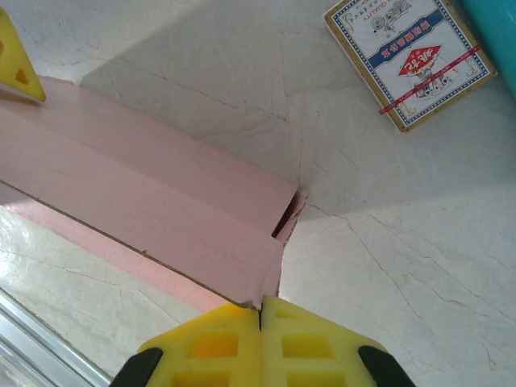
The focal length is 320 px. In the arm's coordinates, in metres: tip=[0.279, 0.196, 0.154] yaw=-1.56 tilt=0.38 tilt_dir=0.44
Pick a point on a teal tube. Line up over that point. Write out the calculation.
Teal tube: pixel (493, 16)
Spot straight below the gripper: (290, 219)
Gap right in the image ≈ 0.111 m
Gap up in the image ≈ 0.118 m
Image right, in the arm's axes = (cos(yaw), sin(yaw)) = (cos(-1.56), sin(-1.56)) = (0.011, -1.000)
Image up, in the arm's axes = (-sin(yaw), cos(yaw)) = (1.000, 0.011)
Move = gap right × image right + gap up × image up = 0.111 × (0.011, -1.000) + 0.118 × (1.000, 0.011) = (0.119, -0.110) m
Goal = tip + move = (0.279, 0.196) + (0.119, -0.110) = (0.398, 0.086) m
Length of the move = √(0.119² + (-0.110)²) = 0.162 m
Lined up to begin with (within 0.02 m)? 0.162 ≥ 0.02, so no
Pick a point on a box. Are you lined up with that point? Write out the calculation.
Box: pixel (420, 60)
Spot straight below the gripper: (290, 219)
Gap right in the image ≈ 0.079 m
Gap up in the image ≈ 0.101 m
Image right, in the arm's axes = (cos(yaw), sin(yaw)) = (cos(-1.56), sin(-1.56)) = (0.011, -1.000)
Image up, in the arm's axes = (-sin(yaw), cos(yaw)) = (1.000, 0.011)
Move = gap right × image right + gap up × image up = 0.079 × (0.011, -1.000) + 0.101 × (1.000, 0.011) = (0.102, -0.078) m
Goal = tip + move = (0.279, 0.196) + (0.102, -0.078) = (0.381, 0.118) m
Length of the move = √(0.102² + (-0.078)²) = 0.128 m
Lined up (within 0.02 m)? 0.128 ≥ 0.02, so no
